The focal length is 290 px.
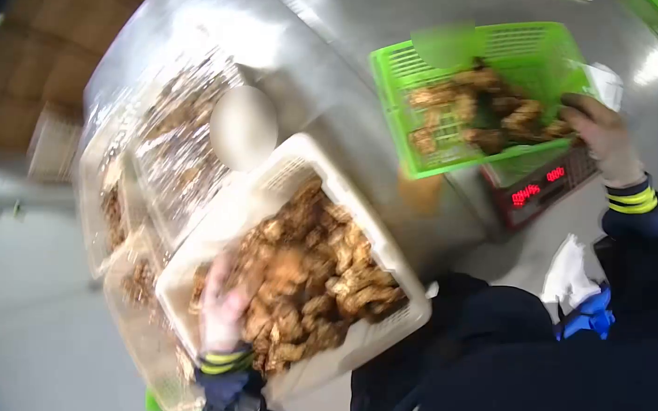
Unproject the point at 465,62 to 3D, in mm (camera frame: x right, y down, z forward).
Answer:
(220, -252, 410)

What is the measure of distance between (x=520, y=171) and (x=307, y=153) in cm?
35.3

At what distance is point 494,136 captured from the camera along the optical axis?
1.292 feet

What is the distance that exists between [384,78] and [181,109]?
0.557m

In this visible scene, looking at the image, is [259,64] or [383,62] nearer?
[383,62]

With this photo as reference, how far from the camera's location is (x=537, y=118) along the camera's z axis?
0.365m

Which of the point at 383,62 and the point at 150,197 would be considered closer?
the point at 383,62

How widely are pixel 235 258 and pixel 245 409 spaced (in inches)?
6.80

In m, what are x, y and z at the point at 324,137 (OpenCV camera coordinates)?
(-0.013, -0.151, 0.633)

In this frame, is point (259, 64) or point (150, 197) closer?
point (150, 197)

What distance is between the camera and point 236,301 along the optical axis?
0.296m

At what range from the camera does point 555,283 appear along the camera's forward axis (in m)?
1.005

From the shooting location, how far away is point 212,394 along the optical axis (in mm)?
275

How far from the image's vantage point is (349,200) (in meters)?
0.413

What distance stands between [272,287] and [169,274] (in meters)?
0.374

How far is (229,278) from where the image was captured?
31.6cm

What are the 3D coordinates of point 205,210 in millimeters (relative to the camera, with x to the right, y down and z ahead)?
(-247, 5, 537)

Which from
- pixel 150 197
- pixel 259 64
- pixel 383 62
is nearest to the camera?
pixel 383 62

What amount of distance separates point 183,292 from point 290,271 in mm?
423

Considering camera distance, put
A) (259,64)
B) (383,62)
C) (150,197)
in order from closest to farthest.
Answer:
(383,62), (150,197), (259,64)

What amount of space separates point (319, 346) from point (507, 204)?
450 millimetres

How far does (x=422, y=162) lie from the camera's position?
0.449 meters

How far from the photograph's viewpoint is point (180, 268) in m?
0.569
